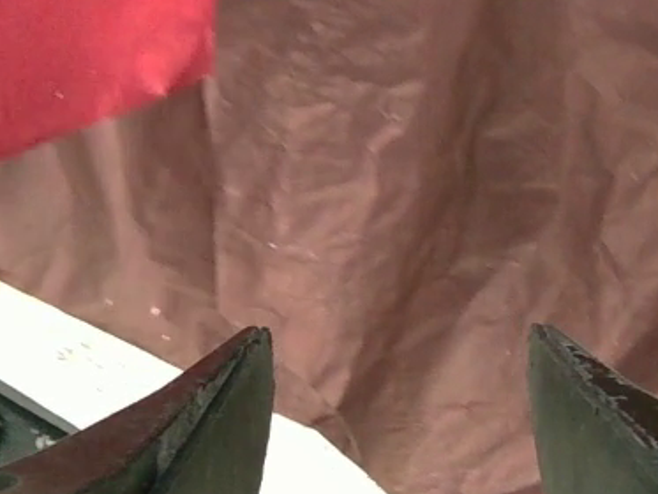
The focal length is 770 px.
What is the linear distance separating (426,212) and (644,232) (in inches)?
3.01

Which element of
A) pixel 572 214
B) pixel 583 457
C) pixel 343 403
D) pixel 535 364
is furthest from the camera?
pixel 343 403

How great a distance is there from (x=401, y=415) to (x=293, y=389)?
71mm

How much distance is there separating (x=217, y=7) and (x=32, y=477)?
26.4 centimetres

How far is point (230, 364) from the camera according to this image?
122 mm

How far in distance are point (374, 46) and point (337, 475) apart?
0.185 meters

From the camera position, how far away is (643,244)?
0.776 feet

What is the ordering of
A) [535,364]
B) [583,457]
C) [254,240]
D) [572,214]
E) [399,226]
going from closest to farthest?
[583,457]
[535,364]
[572,214]
[399,226]
[254,240]

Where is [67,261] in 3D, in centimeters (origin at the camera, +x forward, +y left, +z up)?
(39.0, 12.8, -0.7)

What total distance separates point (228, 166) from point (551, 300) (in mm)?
155

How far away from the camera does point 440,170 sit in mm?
269

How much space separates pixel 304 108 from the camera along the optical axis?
30.7 centimetres

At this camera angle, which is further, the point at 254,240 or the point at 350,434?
the point at 254,240

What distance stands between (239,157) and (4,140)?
0.146 meters

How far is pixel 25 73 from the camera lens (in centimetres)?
39.6

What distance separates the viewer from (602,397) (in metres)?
0.099

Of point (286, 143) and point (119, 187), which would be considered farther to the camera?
point (119, 187)

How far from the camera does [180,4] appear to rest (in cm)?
34.9

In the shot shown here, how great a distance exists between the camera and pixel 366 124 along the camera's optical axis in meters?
0.293

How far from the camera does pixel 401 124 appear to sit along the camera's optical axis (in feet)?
0.925

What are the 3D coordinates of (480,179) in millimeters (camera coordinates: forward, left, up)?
(255, -52, 23)

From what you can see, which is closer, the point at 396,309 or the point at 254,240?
the point at 396,309

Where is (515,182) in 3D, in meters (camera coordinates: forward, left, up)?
(0.248, -0.062, 0.021)
